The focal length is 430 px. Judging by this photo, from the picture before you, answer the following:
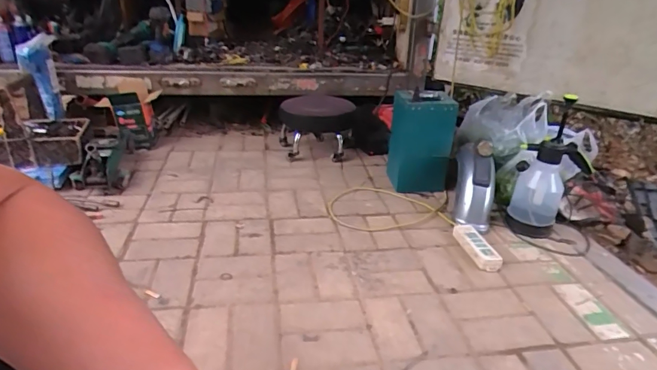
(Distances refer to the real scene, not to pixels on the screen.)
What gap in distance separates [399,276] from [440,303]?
0.428 feet

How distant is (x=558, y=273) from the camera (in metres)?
1.15

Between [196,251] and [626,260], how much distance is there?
1.22 meters

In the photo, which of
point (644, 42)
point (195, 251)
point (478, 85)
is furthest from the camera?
point (478, 85)

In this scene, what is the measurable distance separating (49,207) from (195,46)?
1.93m

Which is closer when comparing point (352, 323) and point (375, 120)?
point (352, 323)

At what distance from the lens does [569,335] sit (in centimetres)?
93.6

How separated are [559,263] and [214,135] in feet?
4.83

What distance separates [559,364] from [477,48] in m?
1.17

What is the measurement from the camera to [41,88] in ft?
5.25

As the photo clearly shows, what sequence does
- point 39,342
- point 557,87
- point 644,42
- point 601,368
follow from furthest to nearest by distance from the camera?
point 557,87 → point 644,42 → point 601,368 → point 39,342

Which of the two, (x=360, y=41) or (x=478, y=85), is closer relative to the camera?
(x=478, y=85)

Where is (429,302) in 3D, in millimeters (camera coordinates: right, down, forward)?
(240, 276, 1022)

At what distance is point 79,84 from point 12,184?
1.78 meters

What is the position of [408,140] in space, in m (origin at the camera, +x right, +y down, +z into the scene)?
(0.295, -0.163, 1.583)

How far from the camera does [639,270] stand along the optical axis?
1.22m

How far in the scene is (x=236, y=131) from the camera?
2034 mm

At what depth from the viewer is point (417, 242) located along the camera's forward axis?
4.101 feet

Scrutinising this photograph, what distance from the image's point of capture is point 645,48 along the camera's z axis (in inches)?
54.63

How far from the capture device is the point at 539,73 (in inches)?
59.59

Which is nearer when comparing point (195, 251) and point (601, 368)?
point (601, 368)

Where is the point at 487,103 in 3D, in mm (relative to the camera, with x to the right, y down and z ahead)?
(610, -314, 1660)

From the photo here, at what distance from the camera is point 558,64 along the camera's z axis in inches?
57.74
